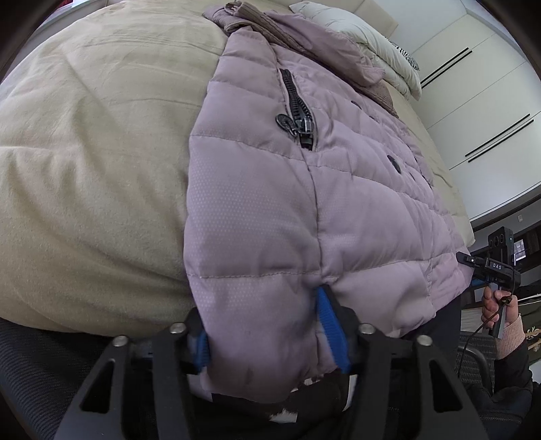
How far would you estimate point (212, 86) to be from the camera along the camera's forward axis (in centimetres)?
13.0

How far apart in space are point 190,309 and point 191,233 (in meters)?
0.041

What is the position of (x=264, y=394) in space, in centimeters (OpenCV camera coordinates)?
(-0.4, 9.6, 9.7)

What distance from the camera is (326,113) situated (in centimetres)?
17.4

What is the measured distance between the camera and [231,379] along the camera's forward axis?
0.089 meters

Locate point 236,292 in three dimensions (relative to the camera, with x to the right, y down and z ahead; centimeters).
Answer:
(-1.6, 2.7, 9.2)

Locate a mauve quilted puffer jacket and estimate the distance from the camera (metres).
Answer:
[304,190], 0.129 metres

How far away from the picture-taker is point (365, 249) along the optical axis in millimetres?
138

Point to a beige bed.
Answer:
(95, 162)

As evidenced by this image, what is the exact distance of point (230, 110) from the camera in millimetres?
122

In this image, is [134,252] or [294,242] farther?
[294,242]

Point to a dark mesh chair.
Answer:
[44, 369]

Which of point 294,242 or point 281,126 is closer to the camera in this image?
point 294,242

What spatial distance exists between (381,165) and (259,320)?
0.182 metres

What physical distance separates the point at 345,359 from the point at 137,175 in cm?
13.3

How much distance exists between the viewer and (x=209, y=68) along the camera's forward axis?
0.489 feet

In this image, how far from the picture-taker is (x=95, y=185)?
0.078 metres

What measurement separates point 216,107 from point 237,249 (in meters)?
0.099

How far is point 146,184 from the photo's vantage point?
0.093 meters

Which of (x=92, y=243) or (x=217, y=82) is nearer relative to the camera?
(x=92, y=243)
